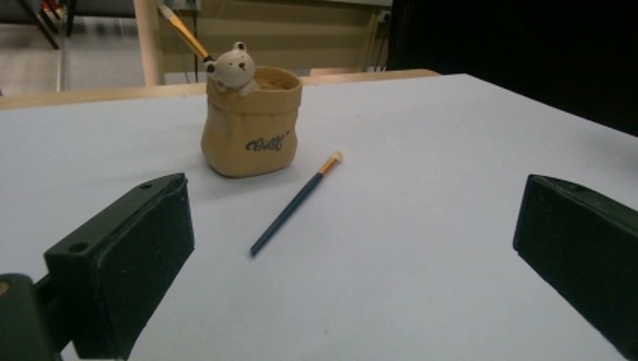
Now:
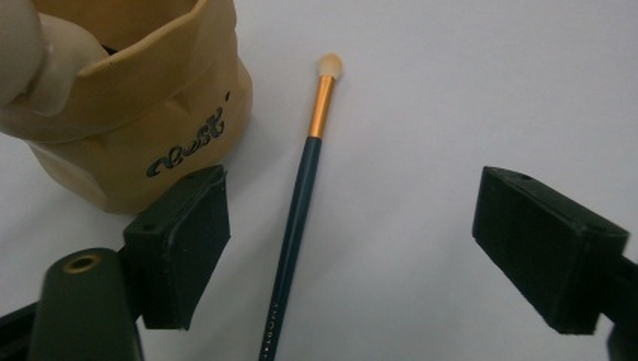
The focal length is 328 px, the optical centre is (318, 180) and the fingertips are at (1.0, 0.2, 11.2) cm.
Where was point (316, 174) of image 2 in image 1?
[314, 189]
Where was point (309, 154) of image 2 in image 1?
[315, 177]
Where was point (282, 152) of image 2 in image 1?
[301, 179]
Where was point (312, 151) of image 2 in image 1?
[316, 178]
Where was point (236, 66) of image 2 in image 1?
[294, 127]
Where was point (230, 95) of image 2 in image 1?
[288, 134]
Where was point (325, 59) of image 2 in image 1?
[335, 152]
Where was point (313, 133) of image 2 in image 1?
[320, 171]
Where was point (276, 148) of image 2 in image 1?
[299, 177]
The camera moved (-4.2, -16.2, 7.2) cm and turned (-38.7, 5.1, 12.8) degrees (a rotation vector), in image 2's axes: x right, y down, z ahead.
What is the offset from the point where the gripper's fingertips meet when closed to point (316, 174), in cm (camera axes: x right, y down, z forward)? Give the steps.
Same point in image 1: (314, 189)
Lens distortion: small
Without the rotation = (314, 189) rotated by (38.7, -5.1, -12.8) degrees = (252, -62)
Shift in y = -62 - 174 = -236 px
Pixels from centre = -62 - 180 = -242 px
Depth = (focal length × move down - pixels from centre × move ahead) / shift = (328 × (-16.2) - (-242) × 7.2) / (-236) = (-5313.6 - (-1742.4)) / (-236) = -3571.2 / (-236) = 15.1 cm
Right of the camera = (x - centre x) × depth / focal length = (316 - 318) × 15.1 / 328 = -0.1 cm
Down from the camera = (y - centre y) × depth / focal length = (174 - 180) × 15.1 / 328 = -0.3 cm
From the fingertips = (right, down, depth) - fingertips = (-0.1, -0.3, 15.1) - (1.0, 0.2, 11.2) = (-1.1, -0.5, 3.9) cm
Would closing now pinch that exact spot? no
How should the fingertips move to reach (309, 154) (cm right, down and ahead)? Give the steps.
Same point in image 1: (315, 177)
Lens distortion: small
Without the rotation = (315, 177) rotated by (38.7, -5.1, -12.8) degrees = (248, -81)
Shift in y = -81 - 154 = -235 px
Pixels from centre = -81 - 180 = -261 px
Depth = (focal length × move down - pixels from centre × move ahead) / shift = (328 × (-16.2) - (-261) × 7.2) / (-235) = (-5313.6 - (-1879.2)) / (-235) = -3434.4 / (-235) = 14.6 cm
Right of the camera = (x - centre x) × depth / focal length = (309 - 318) × 14.6 / 328 = -0.4 cm
Down from the camera = (y - centre y) × depth / focal length = (154 - 180) × 14.6 / 328 = -1.2 cm
From the fingertips = (right, down, depth) - fingertips = (-0.4, -1.2, 14.6) - (1.0, 0.2, 11.2) = (-1.4, -1.4, 3.4) cm
Would closing now pinch that exact spot? no
